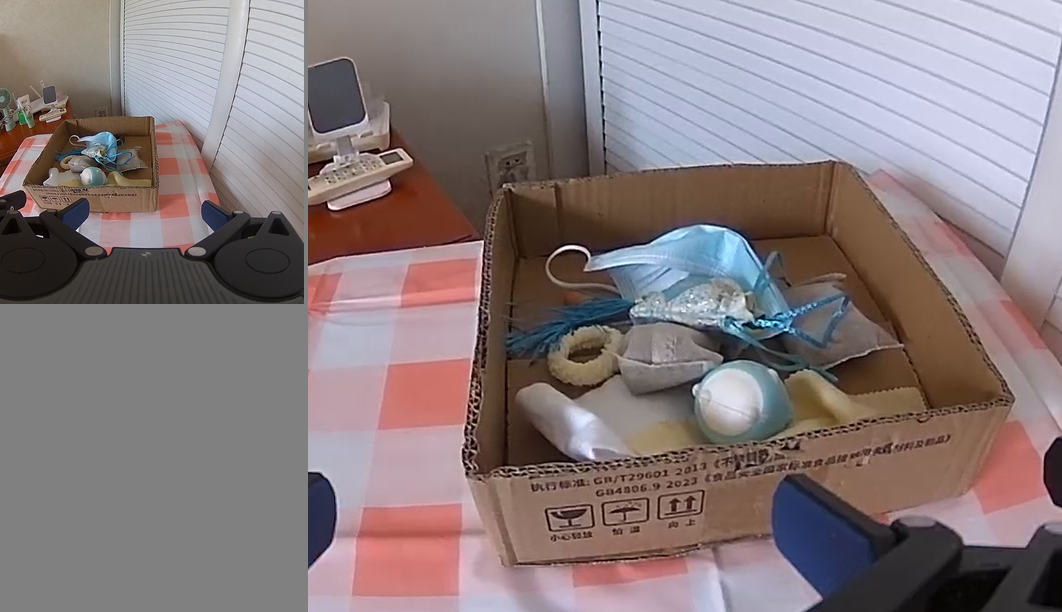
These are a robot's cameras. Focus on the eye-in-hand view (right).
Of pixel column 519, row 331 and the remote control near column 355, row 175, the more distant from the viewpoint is the remote control near column 355, row 175.
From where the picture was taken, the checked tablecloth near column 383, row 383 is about 39.2 centimetres away.
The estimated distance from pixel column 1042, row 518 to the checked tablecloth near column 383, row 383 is 40.7 centimetres.
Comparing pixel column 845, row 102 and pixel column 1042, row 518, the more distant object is pixel column 845, row 102.
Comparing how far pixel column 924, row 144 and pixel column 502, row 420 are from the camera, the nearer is pixel column 502, row 420.
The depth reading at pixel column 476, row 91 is 98.2 centimetres.
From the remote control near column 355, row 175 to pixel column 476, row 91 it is 37.1 centimetres.
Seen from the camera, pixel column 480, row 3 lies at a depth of 90.4 centimetres.
